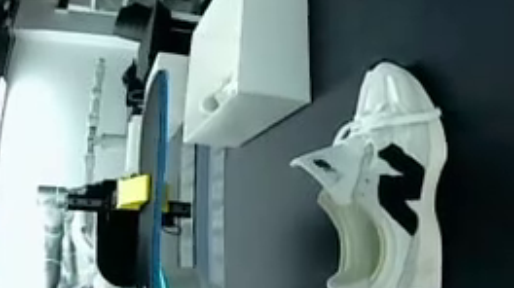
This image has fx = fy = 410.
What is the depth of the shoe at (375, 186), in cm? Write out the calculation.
Actual span ≈ 14.3 cm
Opposite edges: (318, 201), (441, 169)
Apparent span = √((441 − 318)² + (201 − 169)²) = 127 px
Depth = focal length × actual span / apparent span = 410 × 14.3 / 127 = 46.2 cm
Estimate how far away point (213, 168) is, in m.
1.220
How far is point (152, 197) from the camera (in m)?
0.305
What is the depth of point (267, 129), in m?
0.874
